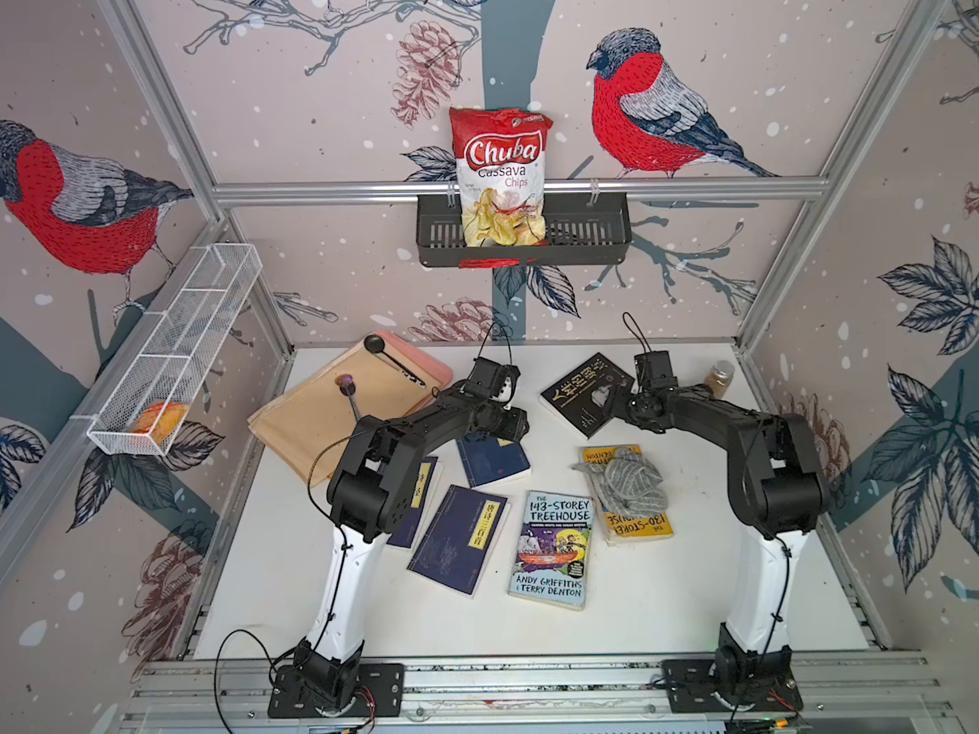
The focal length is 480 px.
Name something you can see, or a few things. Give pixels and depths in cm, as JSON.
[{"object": "colourful treehouse book", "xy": [554, 531], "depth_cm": 88.9}, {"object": "red cassava chips bag", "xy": [501, 177], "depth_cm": 83.3}]
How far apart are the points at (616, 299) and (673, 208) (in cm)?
25.3
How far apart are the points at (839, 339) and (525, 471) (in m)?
0.667
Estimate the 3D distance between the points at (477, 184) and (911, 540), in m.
0.944
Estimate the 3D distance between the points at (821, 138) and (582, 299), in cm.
55.5
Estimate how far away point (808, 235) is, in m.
0.999
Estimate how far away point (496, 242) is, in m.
0.878
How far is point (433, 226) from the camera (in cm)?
95.9
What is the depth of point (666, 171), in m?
0.962
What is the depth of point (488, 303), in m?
1.213
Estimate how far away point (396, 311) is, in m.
1.224
